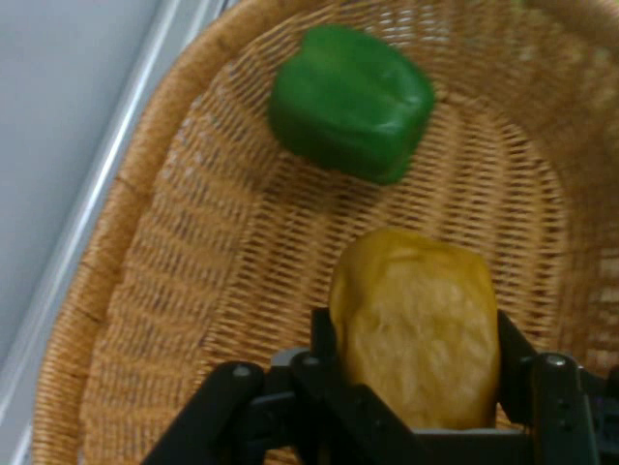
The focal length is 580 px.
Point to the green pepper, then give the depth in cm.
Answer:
[349,102], 27.5 cm

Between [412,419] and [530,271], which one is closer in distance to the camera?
[412,419]

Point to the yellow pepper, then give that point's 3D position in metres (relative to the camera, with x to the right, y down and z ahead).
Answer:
(416, 324), at (0.027, 0.024, 0.149)

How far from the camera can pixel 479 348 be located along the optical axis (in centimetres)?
14.7

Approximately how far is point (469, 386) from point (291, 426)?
0.044 metres

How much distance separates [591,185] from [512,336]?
16.9 centimetres

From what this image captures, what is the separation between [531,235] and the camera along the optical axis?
0.297 m

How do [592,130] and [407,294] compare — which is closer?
[407,294]

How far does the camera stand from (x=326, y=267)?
31.3 cm

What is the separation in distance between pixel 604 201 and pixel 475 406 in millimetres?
181

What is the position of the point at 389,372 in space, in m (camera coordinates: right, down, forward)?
(0.020, 0.035, 0.145)

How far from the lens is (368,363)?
14.6 cm

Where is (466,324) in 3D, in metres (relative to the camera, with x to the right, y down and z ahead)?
(0.040, 0.023, 0.149)

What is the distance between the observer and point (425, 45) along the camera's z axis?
0.321 metres

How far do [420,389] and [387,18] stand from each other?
0.754 feet

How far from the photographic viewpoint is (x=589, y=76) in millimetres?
284

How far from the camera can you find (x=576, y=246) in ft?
0.948

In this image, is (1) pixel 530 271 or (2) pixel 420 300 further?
(1) pixel 530 271

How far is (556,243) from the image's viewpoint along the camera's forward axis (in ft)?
0.963
